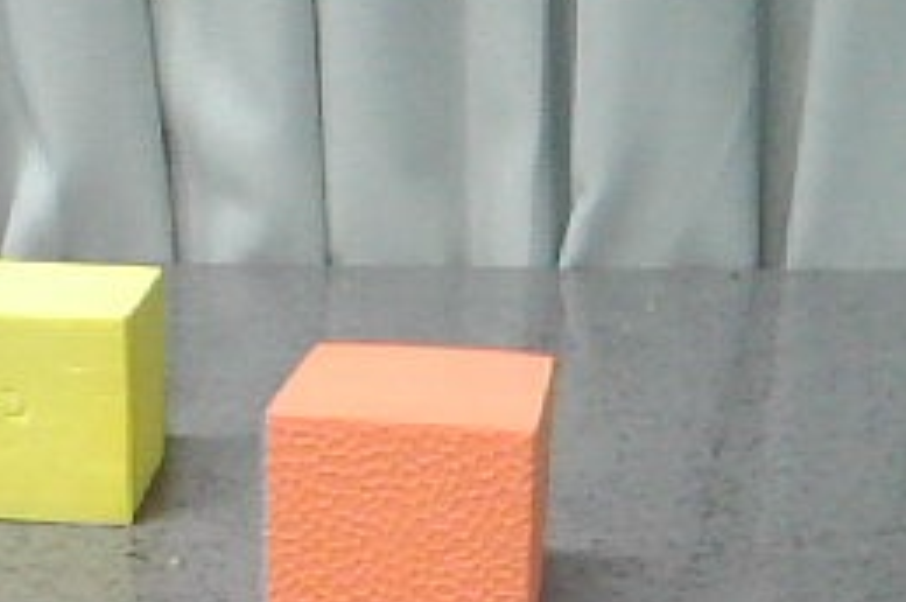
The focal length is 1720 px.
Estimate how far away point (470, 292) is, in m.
0.723
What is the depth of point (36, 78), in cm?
76.2
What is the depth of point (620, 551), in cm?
45.9
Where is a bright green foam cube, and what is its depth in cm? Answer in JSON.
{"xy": [33, 355], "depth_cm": 46.0}
